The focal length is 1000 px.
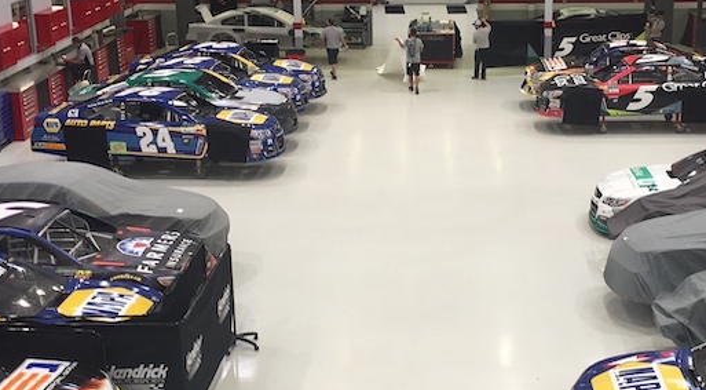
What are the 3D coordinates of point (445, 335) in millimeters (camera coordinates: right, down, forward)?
(872, 1318, 9385)

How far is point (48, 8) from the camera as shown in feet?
64.5

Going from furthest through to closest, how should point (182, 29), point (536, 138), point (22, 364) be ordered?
point (182, 29) > point (536, 138) > point (22, 364)

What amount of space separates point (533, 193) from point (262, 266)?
164 inches

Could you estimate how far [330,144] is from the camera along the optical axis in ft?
53.6

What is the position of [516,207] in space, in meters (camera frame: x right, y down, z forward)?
(2.14, 0.16, 12.87)

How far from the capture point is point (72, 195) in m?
10.3

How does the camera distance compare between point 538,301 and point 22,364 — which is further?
point 538,301

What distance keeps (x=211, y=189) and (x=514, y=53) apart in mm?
10529

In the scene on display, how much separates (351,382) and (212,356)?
1203mm

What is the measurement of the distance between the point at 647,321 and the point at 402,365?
2504mm

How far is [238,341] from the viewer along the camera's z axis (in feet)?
30.9

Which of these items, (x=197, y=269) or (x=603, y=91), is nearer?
(x=197, y=269)

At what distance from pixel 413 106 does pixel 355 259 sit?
796 cm

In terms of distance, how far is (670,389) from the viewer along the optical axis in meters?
6.81

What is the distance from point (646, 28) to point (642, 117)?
23.4 ft

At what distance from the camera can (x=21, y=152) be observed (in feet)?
54.9

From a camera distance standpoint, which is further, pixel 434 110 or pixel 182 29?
pixel 182 29

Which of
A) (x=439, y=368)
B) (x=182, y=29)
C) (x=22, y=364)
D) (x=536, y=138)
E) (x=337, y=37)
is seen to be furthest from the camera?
(x=182, y=29)

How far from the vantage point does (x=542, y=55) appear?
21.8m

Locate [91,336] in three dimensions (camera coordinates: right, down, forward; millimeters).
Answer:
(-1855, 1007, 7343)

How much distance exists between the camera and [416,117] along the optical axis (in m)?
18.0

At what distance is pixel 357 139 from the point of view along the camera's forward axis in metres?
16.5
